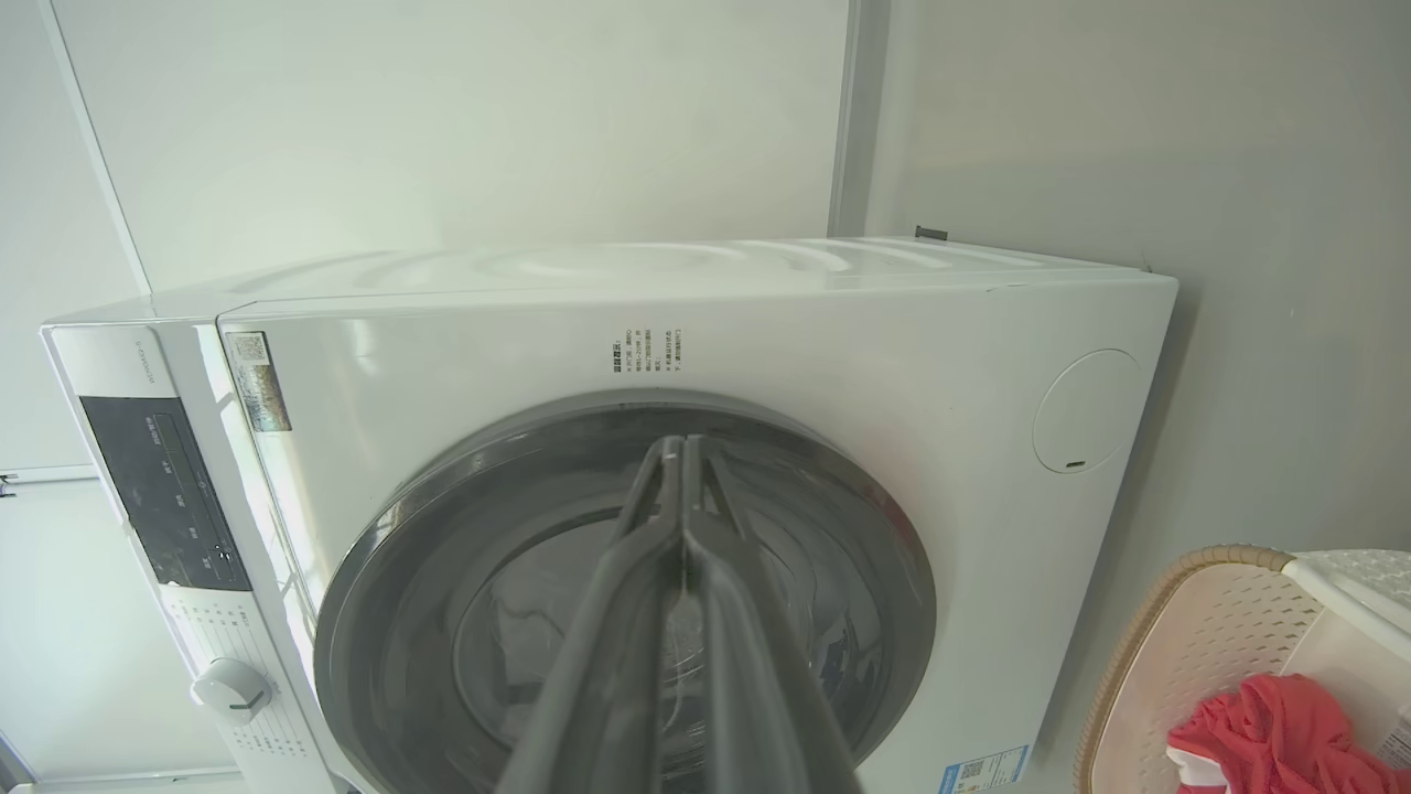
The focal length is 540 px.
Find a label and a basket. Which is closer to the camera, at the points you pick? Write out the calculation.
Label: at (648, 345), depth ~ 38.5 cm
Basket: at (1251, 610), depth ~ 33.4 cm
Depths: 33.4 < 38.5
Closer to the camera: basket
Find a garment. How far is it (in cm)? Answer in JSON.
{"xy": [1261, 742], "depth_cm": 33.4}
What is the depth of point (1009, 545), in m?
0.505
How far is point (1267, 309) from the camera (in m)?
0.392
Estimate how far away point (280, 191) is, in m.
0.821
